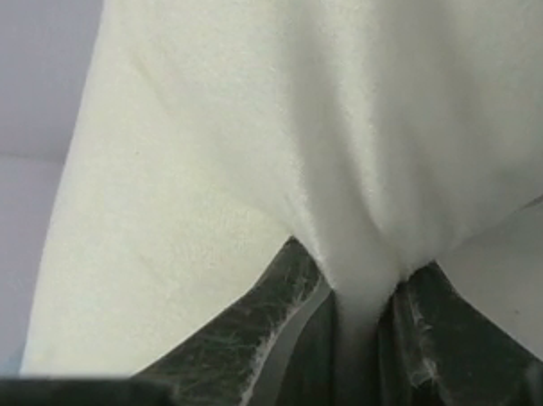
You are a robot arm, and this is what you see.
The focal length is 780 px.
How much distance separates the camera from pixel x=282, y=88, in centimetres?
About 9.8 cm
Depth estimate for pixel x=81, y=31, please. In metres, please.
About 0.590 m
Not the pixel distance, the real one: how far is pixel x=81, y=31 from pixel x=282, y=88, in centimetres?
About 52.4 cm
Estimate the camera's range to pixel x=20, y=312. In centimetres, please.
About 83.8 cm
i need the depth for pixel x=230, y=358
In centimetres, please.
About 8.6 cm
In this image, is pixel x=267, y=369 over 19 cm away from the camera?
No
